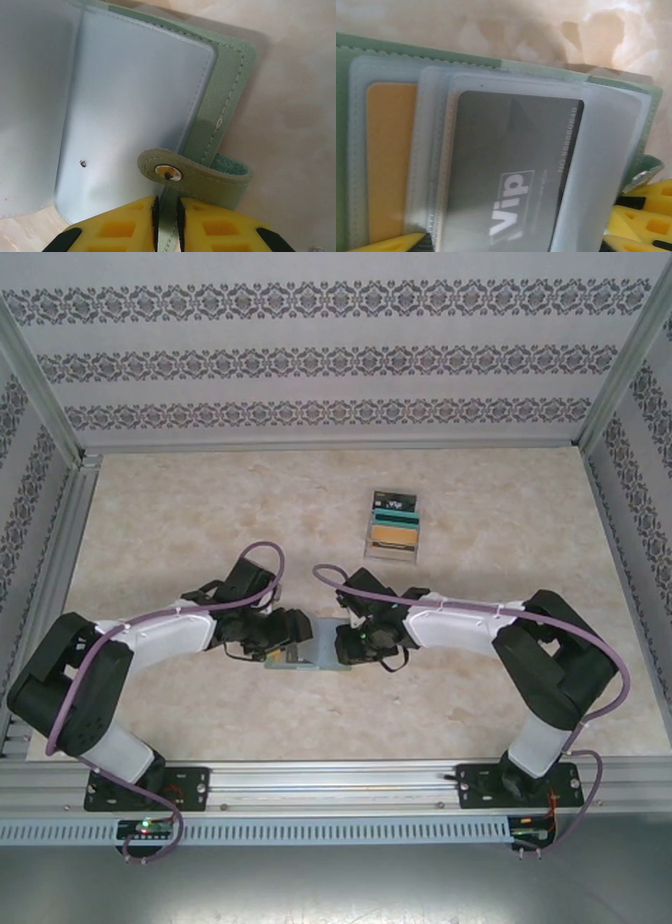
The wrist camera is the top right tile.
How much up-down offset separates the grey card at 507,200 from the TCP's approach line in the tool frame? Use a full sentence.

The gripper-frame vertical offset from the gripper line to the grey card at 507,200 comes out to 0.006m up.

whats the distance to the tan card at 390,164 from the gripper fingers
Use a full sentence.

The separation between the fingertips and the tan card at 390,164 measures 0.048m.

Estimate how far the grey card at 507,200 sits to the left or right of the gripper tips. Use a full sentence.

For the fingers to line up with the grey card at 507,200, the hand should shift 0.002m left.

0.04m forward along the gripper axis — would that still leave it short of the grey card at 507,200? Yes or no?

No.

